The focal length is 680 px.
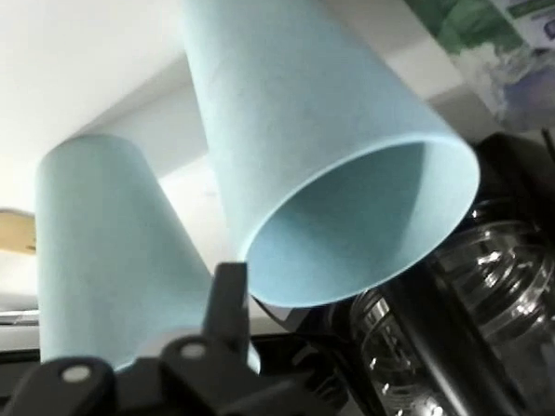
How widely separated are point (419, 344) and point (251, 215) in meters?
0.18

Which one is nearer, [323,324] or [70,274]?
[70,274]

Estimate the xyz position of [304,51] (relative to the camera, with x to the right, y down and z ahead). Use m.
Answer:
(0.009, -0.054, 0.235)

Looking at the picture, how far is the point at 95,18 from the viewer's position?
0.938 ft

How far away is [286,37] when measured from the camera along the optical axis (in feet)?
0.80

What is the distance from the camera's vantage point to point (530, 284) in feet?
1.39

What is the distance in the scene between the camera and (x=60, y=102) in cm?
31.4

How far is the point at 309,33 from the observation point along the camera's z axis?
0.801 ft

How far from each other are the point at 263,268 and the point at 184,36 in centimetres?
11.1

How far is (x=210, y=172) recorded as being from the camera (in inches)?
15.64

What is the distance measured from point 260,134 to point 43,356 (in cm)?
12.9

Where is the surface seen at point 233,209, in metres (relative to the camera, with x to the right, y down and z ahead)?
(-0.014, 0.001, 0.222)

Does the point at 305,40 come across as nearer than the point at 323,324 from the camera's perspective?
Yes

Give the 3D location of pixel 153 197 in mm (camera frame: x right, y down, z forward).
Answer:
(-57, -5, 314)

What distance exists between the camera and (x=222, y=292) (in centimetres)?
14.1

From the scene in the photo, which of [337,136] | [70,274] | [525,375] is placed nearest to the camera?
[337,136]

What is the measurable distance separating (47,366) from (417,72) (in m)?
0.33

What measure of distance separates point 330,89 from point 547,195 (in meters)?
0.28

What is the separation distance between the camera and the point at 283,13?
0.25 m

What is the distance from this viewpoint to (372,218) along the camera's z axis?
0.909 feet

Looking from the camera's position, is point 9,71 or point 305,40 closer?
point 305,40

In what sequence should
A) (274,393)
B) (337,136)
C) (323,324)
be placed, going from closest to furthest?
(274,393)
(337,136)
(323,324)

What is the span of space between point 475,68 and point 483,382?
0.518 feet
